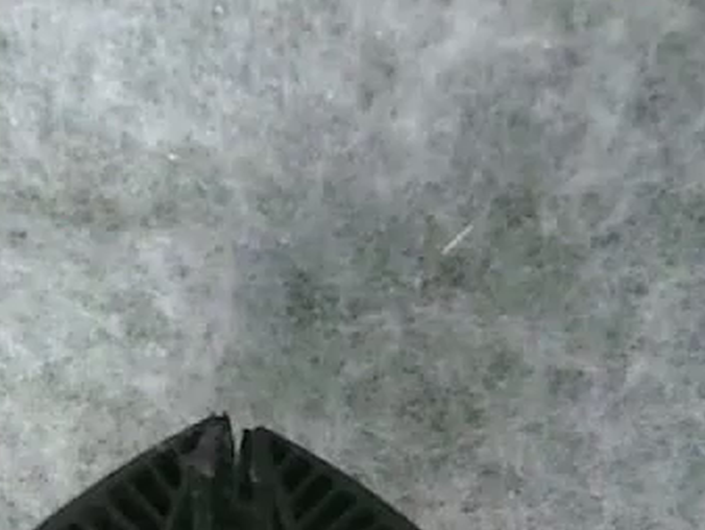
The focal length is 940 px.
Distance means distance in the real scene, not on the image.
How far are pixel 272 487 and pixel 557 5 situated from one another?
0.071 metres

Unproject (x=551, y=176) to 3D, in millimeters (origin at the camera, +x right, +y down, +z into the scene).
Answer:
(27, -12, 128)

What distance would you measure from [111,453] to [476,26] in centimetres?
7.6

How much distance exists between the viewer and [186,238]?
12.5cm

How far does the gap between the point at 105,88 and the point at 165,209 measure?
0.67 inches

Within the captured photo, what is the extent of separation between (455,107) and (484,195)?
0.012 meters

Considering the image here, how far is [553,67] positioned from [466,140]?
15 mm

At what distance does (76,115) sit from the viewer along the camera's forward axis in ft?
0.394

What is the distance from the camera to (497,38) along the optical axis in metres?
0.124

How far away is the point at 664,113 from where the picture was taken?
0.421ft

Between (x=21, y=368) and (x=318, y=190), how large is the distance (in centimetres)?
4.7

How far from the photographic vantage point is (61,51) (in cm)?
11.8

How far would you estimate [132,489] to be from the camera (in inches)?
4.15

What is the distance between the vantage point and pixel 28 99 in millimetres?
119

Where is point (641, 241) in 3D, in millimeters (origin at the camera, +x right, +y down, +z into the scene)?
(40, -3, 132)

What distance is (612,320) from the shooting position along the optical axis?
13.4cm

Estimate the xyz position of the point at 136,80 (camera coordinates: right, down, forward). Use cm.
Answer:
(-2.8, -2.4, 12.0)

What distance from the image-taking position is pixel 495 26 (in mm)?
124
